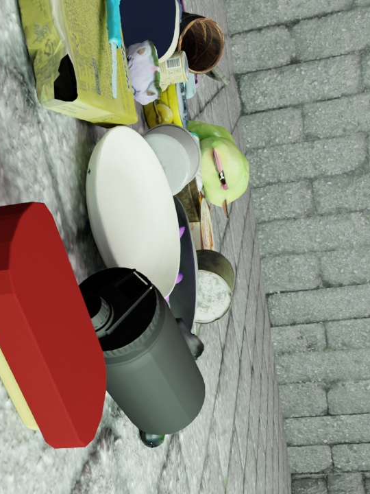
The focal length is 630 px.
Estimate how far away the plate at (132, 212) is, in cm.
64.7
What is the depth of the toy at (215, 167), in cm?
109.0
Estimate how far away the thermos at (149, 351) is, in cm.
55.9
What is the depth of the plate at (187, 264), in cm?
81.0
